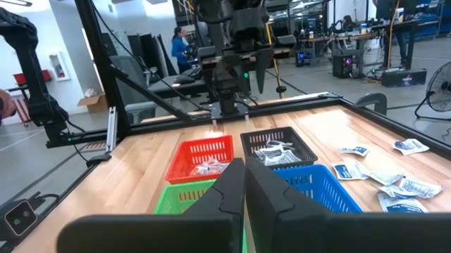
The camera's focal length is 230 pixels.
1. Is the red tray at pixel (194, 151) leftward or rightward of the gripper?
left
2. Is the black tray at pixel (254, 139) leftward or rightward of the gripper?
right
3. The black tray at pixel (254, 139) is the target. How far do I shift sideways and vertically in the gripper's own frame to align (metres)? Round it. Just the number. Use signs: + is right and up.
0.05, -0.14
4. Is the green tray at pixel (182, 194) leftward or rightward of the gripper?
left
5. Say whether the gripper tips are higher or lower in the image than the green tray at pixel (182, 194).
higher
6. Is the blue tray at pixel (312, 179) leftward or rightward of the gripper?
right
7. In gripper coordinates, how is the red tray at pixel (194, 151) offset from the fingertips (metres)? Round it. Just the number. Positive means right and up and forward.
-0.07, -0.17, 0.35
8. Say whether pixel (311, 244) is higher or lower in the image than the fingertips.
lower
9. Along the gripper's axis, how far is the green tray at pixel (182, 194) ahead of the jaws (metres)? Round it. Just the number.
0.19
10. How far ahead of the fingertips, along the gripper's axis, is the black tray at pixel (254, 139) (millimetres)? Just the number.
353
